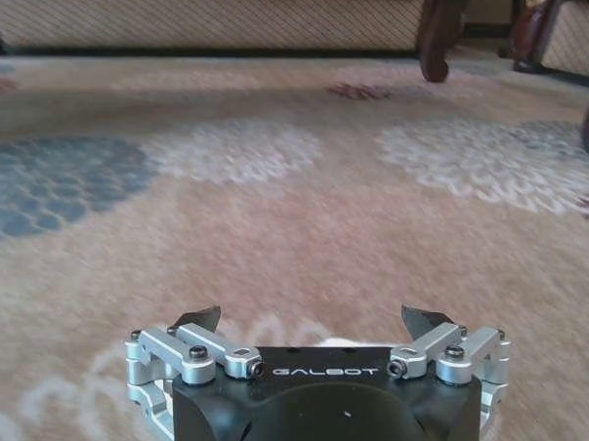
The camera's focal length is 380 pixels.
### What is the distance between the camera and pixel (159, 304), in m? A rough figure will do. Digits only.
0.37

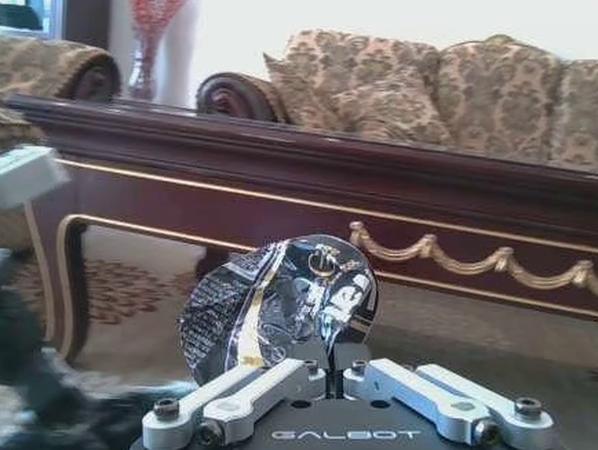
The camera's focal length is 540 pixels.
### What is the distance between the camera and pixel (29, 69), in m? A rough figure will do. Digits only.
1.62

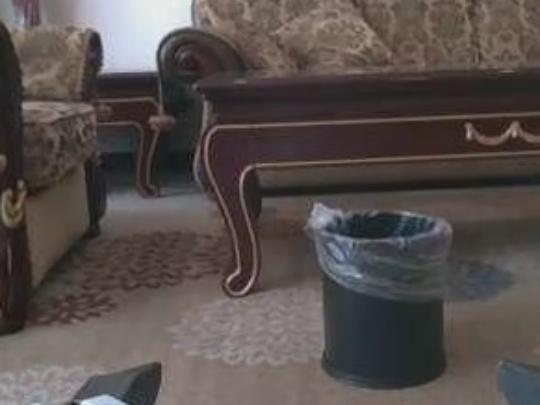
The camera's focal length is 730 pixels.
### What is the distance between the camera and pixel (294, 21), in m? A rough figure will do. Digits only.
3.28

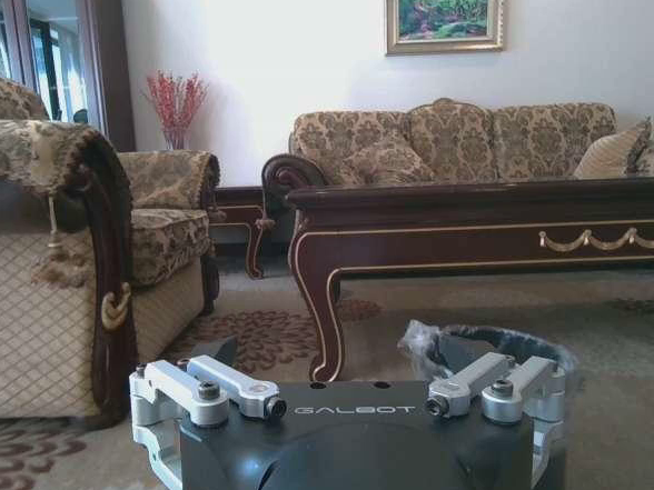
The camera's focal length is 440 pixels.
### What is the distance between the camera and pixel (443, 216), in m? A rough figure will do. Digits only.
1.07

